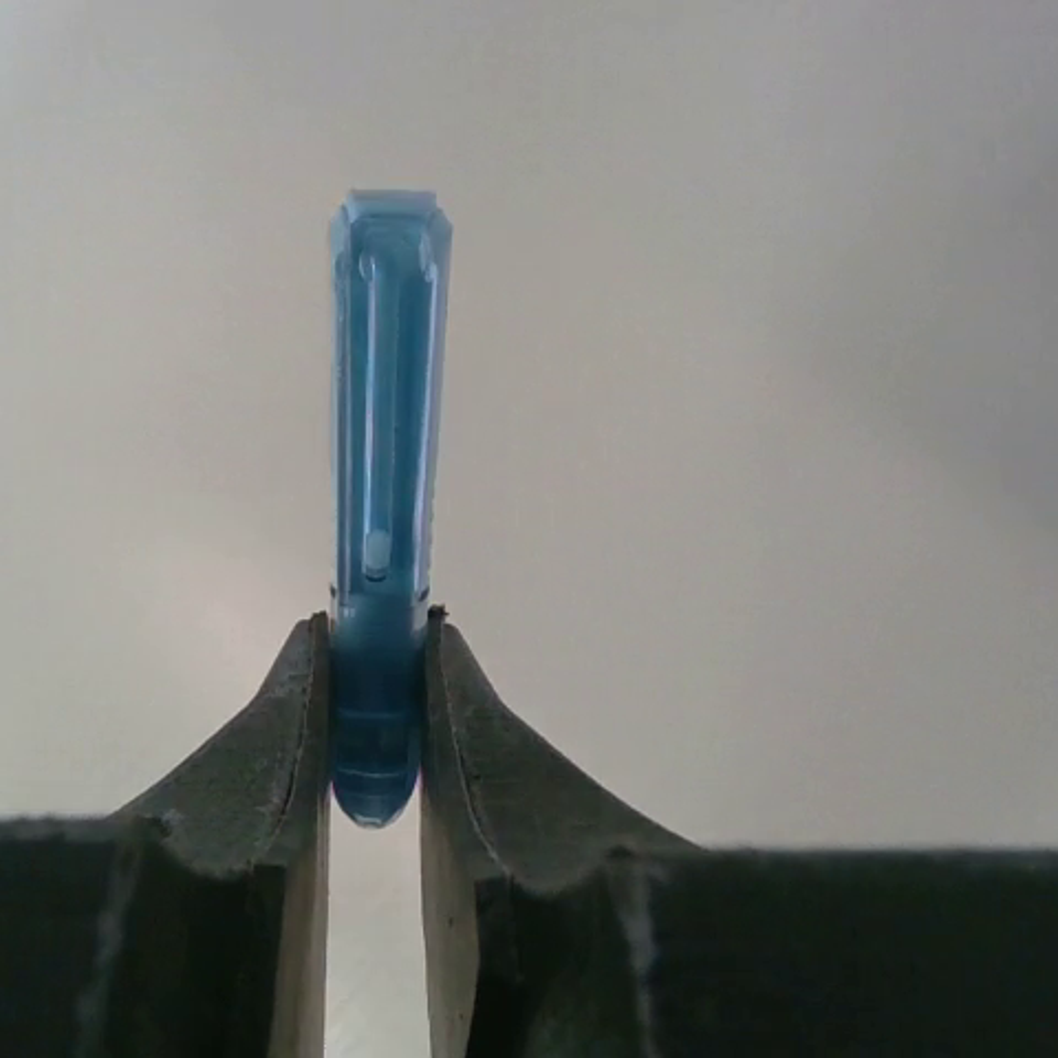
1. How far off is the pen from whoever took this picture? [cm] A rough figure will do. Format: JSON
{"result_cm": 11}
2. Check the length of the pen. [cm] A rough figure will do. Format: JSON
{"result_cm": 8}
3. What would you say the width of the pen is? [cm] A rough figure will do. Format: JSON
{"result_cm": 1}
